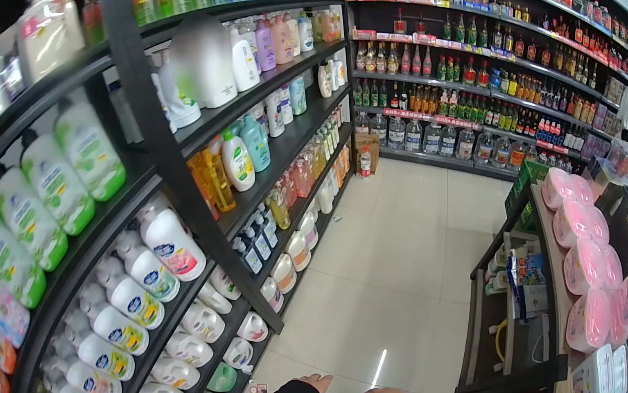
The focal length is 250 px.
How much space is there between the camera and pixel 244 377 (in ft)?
3.195

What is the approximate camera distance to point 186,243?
61.1cm

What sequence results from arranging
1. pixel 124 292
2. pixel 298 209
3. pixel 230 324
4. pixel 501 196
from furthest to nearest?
pixel 501 196 → pixel 298 209 → pixel 230 324 → pixel 124 292

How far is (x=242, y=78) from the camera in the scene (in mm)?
720

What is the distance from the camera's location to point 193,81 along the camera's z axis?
61.7 centimetres

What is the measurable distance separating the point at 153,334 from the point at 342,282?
114.6 cm

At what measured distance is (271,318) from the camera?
1.140 m

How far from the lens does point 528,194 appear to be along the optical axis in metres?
0.749

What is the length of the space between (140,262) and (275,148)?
799mm

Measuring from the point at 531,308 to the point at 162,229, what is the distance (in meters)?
1.250

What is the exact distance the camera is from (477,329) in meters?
0.948

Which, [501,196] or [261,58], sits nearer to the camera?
[261,58]

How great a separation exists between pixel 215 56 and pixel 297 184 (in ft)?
2.518

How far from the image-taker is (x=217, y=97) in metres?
0.664

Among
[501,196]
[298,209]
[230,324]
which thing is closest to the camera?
[230,324]

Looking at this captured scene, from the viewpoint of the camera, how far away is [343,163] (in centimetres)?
186.5

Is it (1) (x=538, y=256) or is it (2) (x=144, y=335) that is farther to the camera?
(1) (x=538, y=256)

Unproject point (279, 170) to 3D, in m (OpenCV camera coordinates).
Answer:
(-0.142, -0.106, 1.033)

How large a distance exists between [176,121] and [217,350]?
79.8 centimetres

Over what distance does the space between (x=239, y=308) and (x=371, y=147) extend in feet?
4.999

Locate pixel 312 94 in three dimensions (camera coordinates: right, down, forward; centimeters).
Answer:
(-1.1, -65.8, 153.1)

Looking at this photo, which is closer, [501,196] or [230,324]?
[230,324]

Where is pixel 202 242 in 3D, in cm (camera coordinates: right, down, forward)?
(-33.6, 14.0, 69.5)
